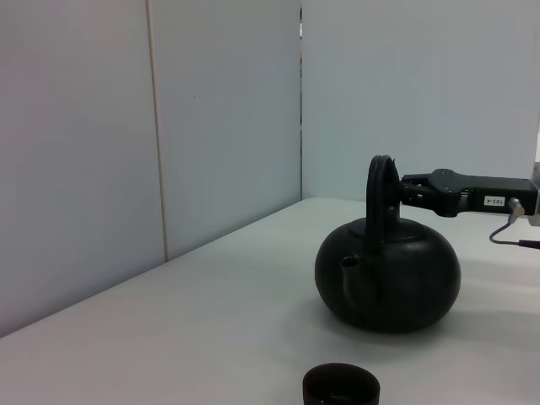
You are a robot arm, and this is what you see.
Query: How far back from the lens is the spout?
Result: roughly 42.6 centimetres
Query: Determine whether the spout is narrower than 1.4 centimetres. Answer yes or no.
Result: no
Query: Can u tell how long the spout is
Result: roughly 4.3 centimetres
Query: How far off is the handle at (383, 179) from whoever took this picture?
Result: roughly 44.5 centimetres
